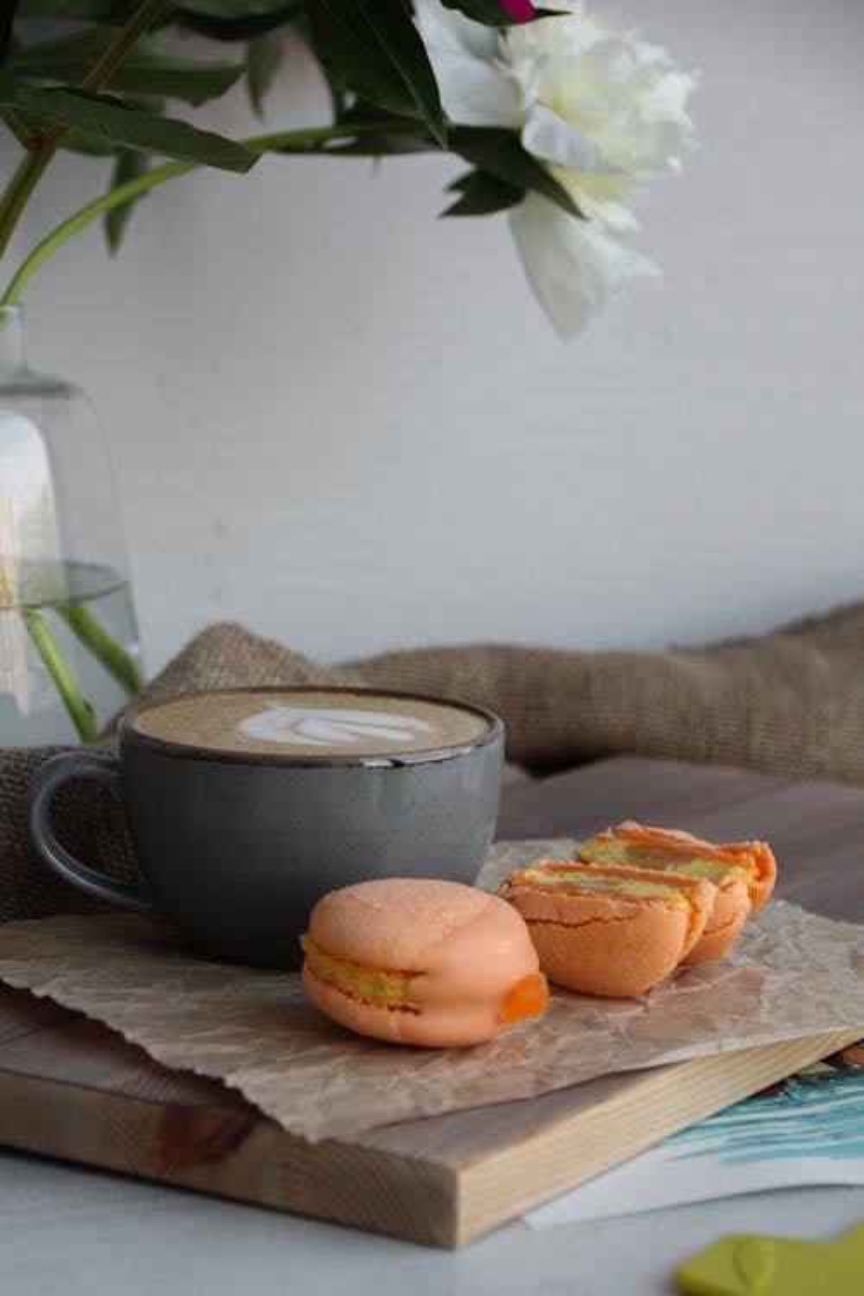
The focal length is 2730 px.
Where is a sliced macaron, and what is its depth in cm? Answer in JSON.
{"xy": [609, 923], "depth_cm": 63.6}
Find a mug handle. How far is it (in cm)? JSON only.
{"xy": [59, 852], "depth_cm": 68.4}
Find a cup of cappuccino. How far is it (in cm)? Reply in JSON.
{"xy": [282, 806], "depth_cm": 64.6}
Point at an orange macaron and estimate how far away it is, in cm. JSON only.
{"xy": [420, 961], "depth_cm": 60.3}
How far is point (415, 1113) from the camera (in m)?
0.580
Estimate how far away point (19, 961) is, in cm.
67.0
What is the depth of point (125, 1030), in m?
0.621
